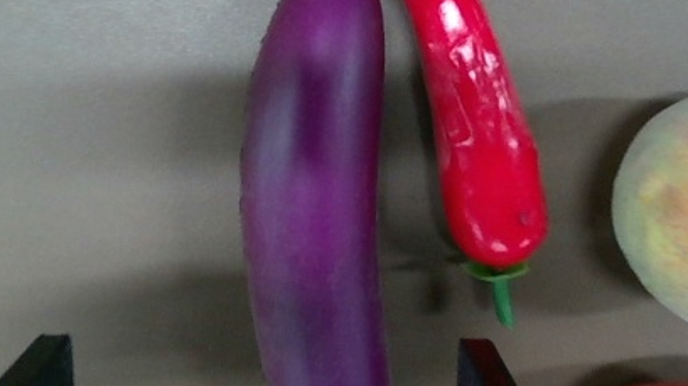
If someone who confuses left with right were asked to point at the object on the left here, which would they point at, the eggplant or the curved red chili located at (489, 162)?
the curved red chili
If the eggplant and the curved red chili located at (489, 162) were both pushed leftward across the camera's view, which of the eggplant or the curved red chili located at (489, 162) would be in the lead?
the eggplant
